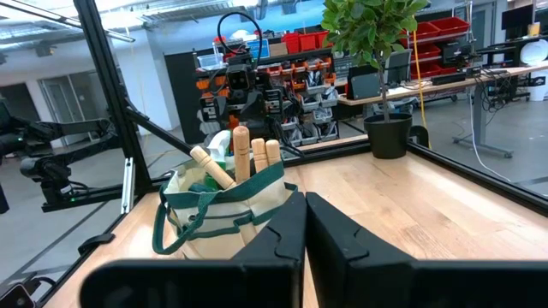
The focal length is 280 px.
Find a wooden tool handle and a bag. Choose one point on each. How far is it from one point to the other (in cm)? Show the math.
Wooden tool handle: at (275, 152), depth ≈ 33.1 cm
Bag: at (217, 219), depth ≈ 30.3 cm
Difference across the image ≈ 9.7 cm
Depth difference = 33.1 - 30.3 = 2.8 cm
Distance = sqrt(difference across the image^2 + depth difference^2) = sqrt(9.7^2 + 2.8^2) = 10.1 cm
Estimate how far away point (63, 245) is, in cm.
248.0
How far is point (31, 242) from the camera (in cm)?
263.7
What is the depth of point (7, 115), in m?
0.712
